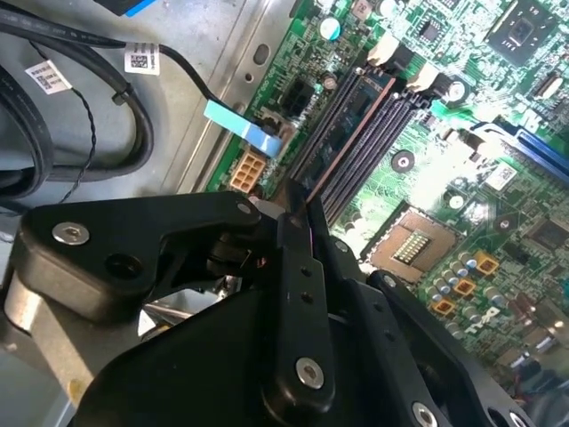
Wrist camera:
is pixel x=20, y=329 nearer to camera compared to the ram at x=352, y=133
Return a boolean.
True

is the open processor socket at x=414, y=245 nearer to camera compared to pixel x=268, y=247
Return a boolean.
False

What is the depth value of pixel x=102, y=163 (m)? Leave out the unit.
0.185

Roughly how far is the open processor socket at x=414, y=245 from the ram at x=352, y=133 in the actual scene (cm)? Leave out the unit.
8.1

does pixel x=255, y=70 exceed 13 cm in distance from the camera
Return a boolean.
True

